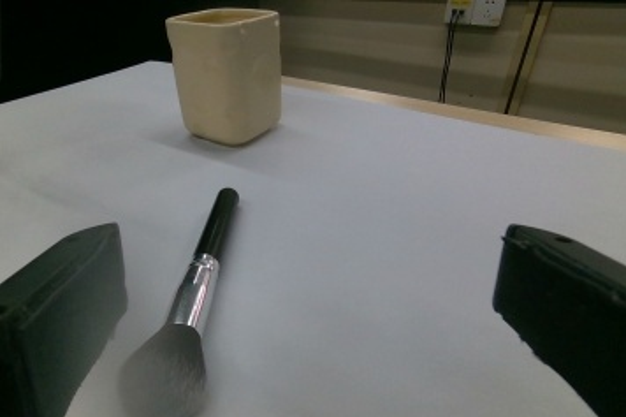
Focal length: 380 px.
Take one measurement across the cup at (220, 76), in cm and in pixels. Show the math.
Physical size ≈ 9.6 cm
Edge pixels: (177, 79), (281, 74)
Apparent size = sqrt((281 - 177)^2 + (79 - 74)^2) = 104 px
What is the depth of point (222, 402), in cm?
16.1
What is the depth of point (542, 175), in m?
0.299
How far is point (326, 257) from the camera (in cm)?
23.2
